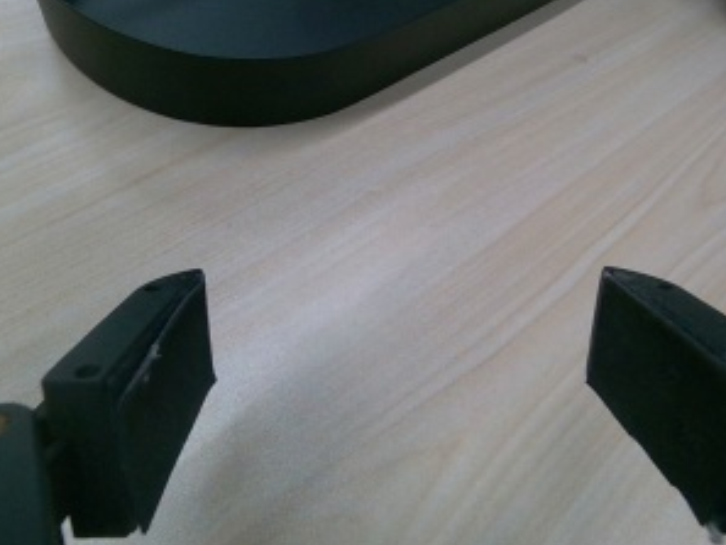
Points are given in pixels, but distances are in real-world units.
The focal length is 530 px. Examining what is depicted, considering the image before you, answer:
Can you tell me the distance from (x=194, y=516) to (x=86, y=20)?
14.4 cm

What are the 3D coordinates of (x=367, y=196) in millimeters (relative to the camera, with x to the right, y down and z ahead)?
(2, -26, 179)

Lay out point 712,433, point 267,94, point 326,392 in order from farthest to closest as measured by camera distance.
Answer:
1. point 267,94
2. point 326,392
3. point 712,433

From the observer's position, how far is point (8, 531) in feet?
0.159

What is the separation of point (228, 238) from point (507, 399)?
95 mm

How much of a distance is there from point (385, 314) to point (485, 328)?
0.031 m

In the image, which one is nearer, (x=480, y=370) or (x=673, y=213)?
(x=480, y=370)

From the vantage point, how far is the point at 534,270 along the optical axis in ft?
0.578

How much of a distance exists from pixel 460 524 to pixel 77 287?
0.122 meters

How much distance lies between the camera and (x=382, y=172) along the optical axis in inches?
7.28

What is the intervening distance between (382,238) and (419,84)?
0.245 feet

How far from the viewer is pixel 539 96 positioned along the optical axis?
217 millimetres

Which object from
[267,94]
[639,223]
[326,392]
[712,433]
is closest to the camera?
[712,433]

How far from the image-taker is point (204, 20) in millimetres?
205

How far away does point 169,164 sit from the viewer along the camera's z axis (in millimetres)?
171

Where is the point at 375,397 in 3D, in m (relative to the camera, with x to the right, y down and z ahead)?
(0.003, 0.034, 0.147)

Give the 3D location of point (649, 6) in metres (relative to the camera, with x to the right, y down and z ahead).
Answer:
(0.142, -0.132, 0.264)

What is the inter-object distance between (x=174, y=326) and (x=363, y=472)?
0.076 metres

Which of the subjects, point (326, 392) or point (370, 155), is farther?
point (370, 155)

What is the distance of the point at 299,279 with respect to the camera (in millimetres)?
160

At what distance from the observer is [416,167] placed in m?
0.189

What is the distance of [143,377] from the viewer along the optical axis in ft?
0.234
